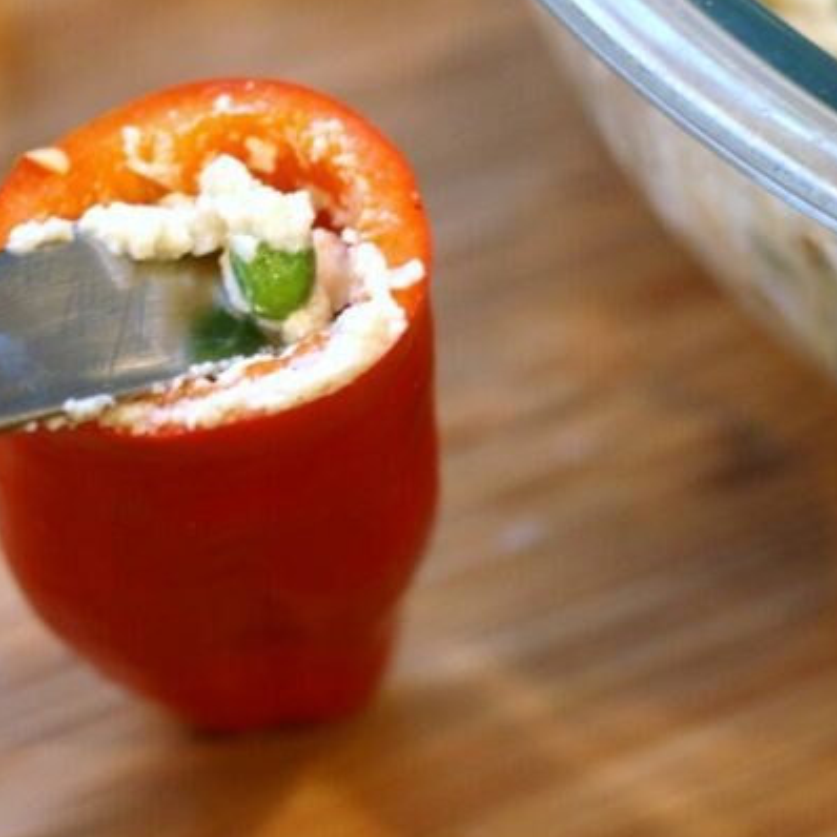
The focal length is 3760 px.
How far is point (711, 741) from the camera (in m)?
0.353
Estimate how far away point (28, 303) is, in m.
0.302
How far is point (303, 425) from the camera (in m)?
0.301
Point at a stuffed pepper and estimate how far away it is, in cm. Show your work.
Pixel: (261, 430)
Edges: (223, 728), (249, 80)
Size in the image = sqrt((249 - 223)**2 + (728 - 80)**2) = 649 px
Real size ~ 5.3 cm
Distance from the camera = focal length * real size / size in the image = 3760 * 5.3 / 649 = 30.7 cm
